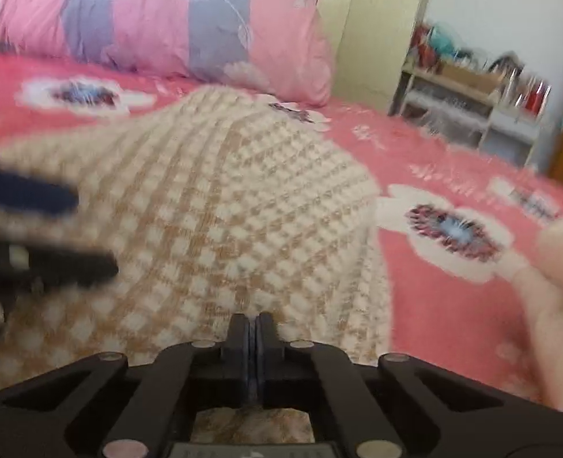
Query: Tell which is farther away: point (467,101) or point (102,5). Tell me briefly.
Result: Point (467,101) lies farther out.
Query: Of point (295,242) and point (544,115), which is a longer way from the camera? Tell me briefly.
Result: I'd go with point (544,115).
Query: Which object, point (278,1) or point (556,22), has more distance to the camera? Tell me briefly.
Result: Point (556,22) is further away.
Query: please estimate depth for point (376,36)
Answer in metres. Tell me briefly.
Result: Its depth is about 2.08 m.
